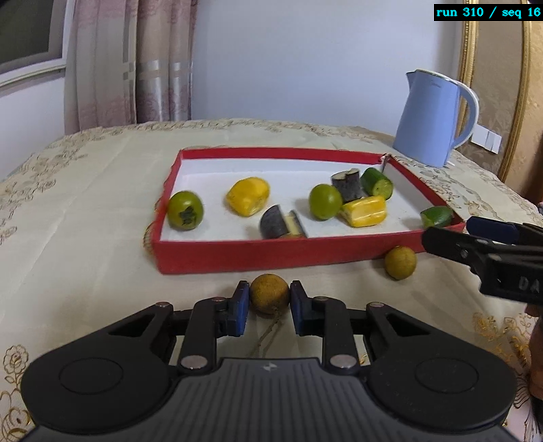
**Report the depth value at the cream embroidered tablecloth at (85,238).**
Estimated at 20.0 cm.

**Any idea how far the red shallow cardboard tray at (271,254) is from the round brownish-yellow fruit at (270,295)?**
Around 4.5 cm, point to point.

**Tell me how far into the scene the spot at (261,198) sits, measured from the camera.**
Roughly 25.0 cm.

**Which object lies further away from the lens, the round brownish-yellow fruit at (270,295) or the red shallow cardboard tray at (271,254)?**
The red shallow cardboard tray is farther.

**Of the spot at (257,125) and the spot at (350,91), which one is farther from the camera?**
The spot at (350,91) is further.

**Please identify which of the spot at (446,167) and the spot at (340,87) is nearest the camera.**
The spot at (446,167) is closer.

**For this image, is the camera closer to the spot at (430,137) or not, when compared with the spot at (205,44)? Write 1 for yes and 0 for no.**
1

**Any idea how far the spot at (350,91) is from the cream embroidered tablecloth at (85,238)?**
Approximately 118.0 cm.

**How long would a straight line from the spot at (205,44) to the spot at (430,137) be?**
Just about 114.0 cm.

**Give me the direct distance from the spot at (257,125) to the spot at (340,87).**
Just about 71.9 cm.

